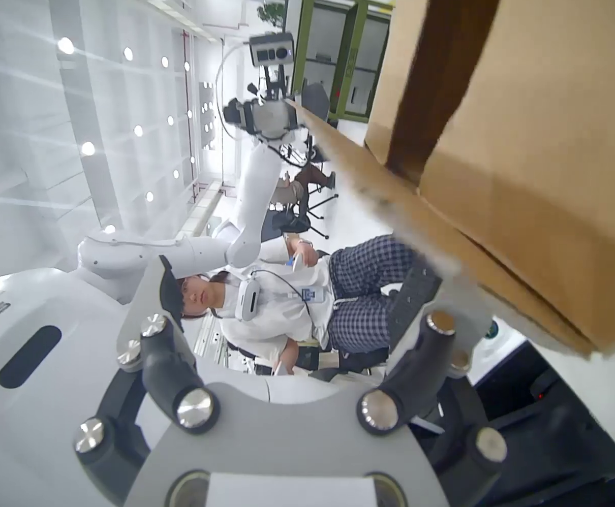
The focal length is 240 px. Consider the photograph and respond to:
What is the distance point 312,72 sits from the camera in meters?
1.543

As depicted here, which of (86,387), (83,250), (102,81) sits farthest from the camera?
(102,81)

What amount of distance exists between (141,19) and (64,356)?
6.569 metres

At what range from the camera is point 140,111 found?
4528mm

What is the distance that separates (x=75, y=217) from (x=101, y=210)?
46.3 centimetres

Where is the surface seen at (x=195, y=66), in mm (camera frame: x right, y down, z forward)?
(-2800, -4646, 5524)

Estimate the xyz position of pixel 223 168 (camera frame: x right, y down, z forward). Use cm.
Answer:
(-237.8, -237.2, 660.5)

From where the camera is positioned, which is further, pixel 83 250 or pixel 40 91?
pixel 40 91

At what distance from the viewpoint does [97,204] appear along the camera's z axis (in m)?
4.315

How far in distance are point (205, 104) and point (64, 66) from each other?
327.4cm

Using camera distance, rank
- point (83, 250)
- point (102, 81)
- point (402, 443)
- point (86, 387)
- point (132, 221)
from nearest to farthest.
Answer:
point (402, 443) → point (86, 387) → point (83, 250) → point (102, 81) → point (132, 221)

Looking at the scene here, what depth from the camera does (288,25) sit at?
4.672ft

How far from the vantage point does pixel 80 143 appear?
3637 mm

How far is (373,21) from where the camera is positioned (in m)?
1.365

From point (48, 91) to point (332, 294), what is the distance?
16.886ft

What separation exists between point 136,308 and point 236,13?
22.322 ft

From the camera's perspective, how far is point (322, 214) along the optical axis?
3484mm

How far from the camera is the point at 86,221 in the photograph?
4210 mm

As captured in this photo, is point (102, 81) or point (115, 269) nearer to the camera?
point (115, 269)

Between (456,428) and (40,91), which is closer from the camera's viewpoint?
(456,428)

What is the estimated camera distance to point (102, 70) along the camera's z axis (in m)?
3.552

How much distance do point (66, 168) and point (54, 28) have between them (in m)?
2.068

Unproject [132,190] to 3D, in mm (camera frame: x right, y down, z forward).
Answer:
(-3662, -1311, 4767)
